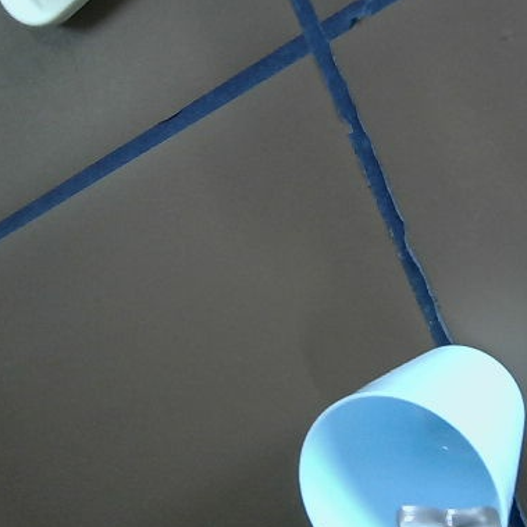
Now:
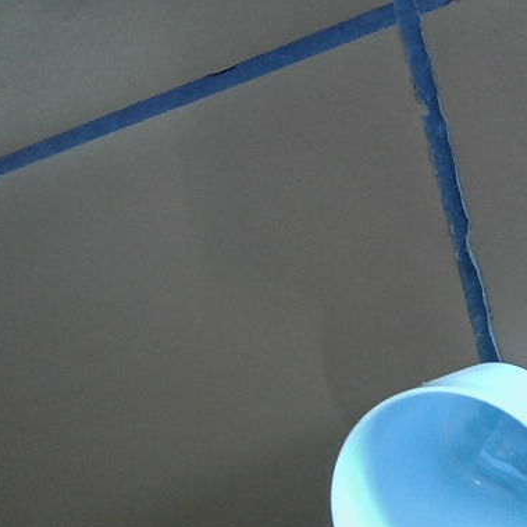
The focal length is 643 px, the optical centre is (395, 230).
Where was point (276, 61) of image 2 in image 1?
[214, 102]
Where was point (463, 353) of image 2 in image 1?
[420, 340]
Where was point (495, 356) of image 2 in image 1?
[447, 339]
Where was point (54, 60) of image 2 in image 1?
[29, 127]
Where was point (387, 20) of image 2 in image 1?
[302, 50]
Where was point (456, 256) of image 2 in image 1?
[399, 256]
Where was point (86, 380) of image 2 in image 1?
[115, 403]
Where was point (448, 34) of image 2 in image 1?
[356, 56]
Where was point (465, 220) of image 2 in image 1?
[401, 223]
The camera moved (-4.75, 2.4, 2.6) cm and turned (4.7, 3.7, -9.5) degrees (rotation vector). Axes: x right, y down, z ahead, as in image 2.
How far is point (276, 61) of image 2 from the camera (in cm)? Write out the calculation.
Match in image 1: (214, 102)
Lens distortion: small
With the camera's turn undone = (214, 102) rotated by (-4.7, -3.7, 9.5) degrees = (191, 122)
Parallax in x = 191 − 276 = -85 px
Pixels from centre = 191 − 395 = -204 px
Depth = (focal length × move right − pixels from centre × move ahead) ÷ parallax = (643 × (-4.75) − (-204) × 2.6) ÷ (-85) = (-3054.25 − (-530.4)) ÷ (-85) = -2523.85 ÷ (-85) = 29.7 cm
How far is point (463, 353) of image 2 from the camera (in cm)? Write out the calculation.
Match in image 1: (420, 340)
Lens distortion: small
With the camera's turn undone = (420, 340) rotated by (-4.7, -3.7, 9.5) degrees = (355, 394)
Parallax in x = 355 − 463 = -108 px
Pixels from centre = 355 − 395 = -40 px
Depth = (focal length × move right − pixels from centre × move ahead) ÷ parallax = (643 × (-4.75) − (-40) × 2.6) ÷ (-108) = (-3054.25 − (-104)) ÷ (-108) = -2950.25 ÷ (-108) = 27.3 cm
